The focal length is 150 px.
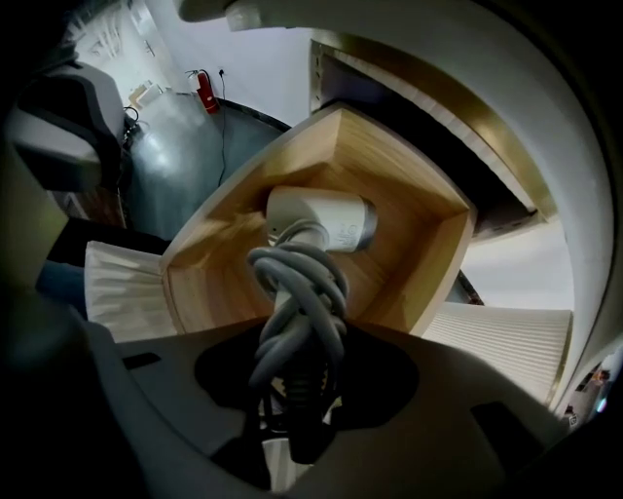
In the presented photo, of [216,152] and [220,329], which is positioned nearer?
[220,329]

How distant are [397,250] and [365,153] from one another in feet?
0.503

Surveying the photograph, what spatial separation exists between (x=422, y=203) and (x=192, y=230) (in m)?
0.286

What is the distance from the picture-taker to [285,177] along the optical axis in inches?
6.96

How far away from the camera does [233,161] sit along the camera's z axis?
0.947 m

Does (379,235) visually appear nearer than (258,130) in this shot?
Yes

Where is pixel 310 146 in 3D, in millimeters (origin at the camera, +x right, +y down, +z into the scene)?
(-1, -126, 163)

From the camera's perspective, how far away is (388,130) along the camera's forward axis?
138mm

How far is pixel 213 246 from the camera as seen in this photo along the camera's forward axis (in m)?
0.159

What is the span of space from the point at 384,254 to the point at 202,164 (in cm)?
140.0

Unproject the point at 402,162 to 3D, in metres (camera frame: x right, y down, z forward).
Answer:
(0.116, -0.109, 0.154)

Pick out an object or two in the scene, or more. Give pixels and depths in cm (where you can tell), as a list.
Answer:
- open drawer [427,268]: 14.2 cm
- hair dryer [322,223]: 14.3 cm
- grey cord [296,292]

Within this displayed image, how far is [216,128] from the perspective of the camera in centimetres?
101.1

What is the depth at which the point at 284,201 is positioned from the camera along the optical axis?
0.459ft

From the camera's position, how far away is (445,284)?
10.8cm

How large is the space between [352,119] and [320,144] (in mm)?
54

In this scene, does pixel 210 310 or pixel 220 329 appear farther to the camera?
pixel 210 310

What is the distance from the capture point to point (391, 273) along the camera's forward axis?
8.09 inches
